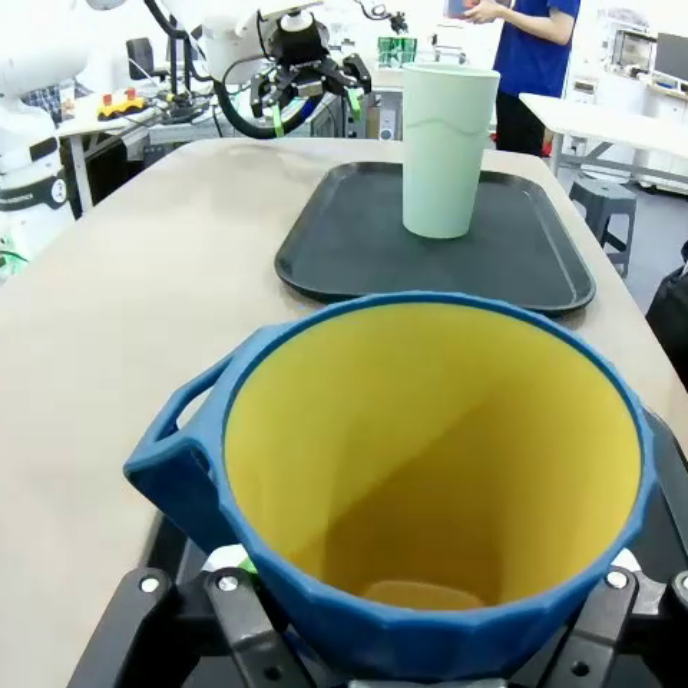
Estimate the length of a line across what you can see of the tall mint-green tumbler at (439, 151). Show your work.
Actual size ~ 7.1 cm
Edges: (404, 151), (482, 151)
Apparent size = 482 - 404 = 78 px
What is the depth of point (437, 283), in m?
0.42
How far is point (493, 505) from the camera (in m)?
0.15
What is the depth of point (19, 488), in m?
0.22
